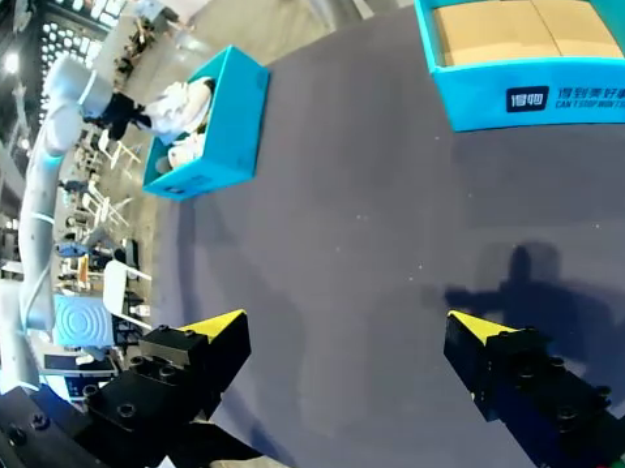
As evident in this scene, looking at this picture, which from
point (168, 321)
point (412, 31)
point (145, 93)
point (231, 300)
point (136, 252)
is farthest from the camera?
point (145, 93)

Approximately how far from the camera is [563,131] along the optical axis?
0.237 meters

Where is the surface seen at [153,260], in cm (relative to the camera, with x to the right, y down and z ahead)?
(-59.3, 10.3, 89.5)

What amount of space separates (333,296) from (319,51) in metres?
0.525

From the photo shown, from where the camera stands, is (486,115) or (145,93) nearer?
(486,115)

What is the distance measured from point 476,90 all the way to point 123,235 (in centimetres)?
477.9

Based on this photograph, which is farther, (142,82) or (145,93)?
(142,82)

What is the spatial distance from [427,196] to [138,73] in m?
8.482

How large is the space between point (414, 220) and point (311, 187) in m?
0.198

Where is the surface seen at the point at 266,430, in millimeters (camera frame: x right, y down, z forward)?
(-115, 433, 487)

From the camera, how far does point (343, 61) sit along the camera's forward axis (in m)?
0.481

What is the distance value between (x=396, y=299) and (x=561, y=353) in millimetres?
255

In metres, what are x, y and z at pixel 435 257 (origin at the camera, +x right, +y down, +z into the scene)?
(0.163, 0.033, 0.341)

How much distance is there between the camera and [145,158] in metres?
3.486

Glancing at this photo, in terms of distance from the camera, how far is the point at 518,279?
269mm

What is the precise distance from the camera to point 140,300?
297.8 cm

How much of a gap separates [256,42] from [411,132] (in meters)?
2.674

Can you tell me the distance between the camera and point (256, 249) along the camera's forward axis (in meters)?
0.548

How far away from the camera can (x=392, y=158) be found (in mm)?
395

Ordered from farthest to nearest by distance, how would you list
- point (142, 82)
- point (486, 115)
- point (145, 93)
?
point (142, 82) → point (145, 93) → point (486, 115)

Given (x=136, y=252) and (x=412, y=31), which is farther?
(x=136, y=252)

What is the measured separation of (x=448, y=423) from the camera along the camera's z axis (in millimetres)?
290

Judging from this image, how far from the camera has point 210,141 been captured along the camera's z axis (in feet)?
1.591
